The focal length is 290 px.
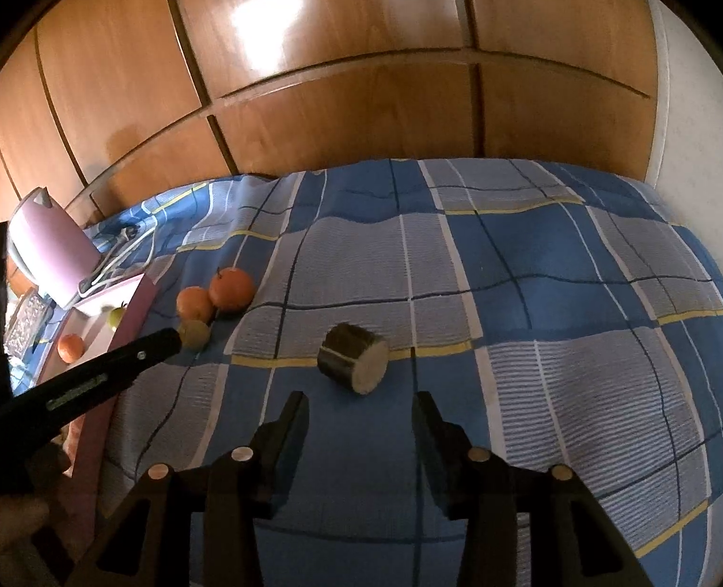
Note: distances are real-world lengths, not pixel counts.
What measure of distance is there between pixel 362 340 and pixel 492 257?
0.14 metres

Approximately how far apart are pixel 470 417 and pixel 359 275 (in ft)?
0.45

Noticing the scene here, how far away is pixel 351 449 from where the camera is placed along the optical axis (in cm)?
13.8

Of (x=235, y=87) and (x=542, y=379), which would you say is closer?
(x=542, y=379)

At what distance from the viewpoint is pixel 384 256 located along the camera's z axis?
0.24m

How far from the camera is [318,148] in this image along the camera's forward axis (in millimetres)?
403

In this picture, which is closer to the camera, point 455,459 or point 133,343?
point 455,459

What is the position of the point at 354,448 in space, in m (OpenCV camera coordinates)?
(-0.004, 0.082, 0.139)

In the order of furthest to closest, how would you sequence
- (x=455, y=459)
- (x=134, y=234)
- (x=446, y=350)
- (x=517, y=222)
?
(x=134, y=234)
(x=517, y=222)
(x=446, y=350)
(x=455, y=459)

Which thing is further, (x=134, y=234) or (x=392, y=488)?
(x=134, y=234)

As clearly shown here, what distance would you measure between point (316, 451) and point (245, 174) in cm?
42.9

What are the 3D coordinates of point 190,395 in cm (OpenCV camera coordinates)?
(-12.6, 7.2, 17.9)

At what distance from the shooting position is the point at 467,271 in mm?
215

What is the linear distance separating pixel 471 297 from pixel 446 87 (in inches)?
12.79

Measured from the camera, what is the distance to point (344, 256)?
25.0 centimetres

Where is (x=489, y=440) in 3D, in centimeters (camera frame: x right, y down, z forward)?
(6.7, 7.4, 12.6)

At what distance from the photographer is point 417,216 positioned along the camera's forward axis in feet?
0.90

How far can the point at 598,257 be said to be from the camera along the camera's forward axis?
0.20 m

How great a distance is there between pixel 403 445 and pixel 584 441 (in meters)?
0.10

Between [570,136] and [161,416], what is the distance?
2.036 ft

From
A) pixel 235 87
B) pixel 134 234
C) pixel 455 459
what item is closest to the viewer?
pixel 455 459

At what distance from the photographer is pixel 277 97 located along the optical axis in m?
0.34

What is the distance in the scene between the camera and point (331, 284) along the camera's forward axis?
0.752 feet
